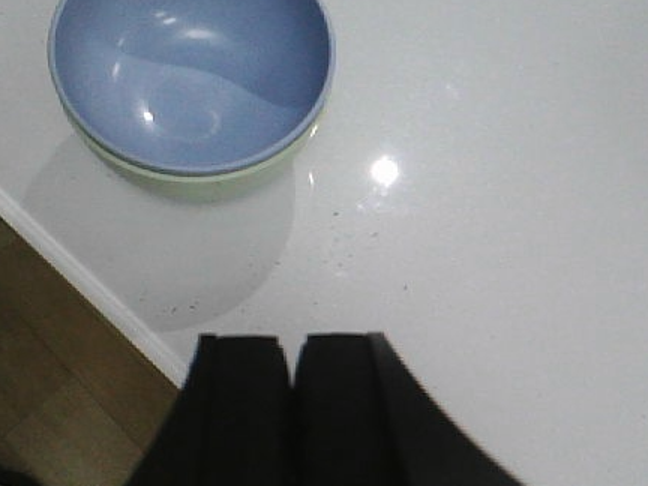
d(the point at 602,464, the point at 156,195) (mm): 249
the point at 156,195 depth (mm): 385
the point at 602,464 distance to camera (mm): 354
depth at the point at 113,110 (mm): 372
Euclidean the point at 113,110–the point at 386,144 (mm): 151
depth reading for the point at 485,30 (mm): 465
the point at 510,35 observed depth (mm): 466
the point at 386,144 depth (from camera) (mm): 417
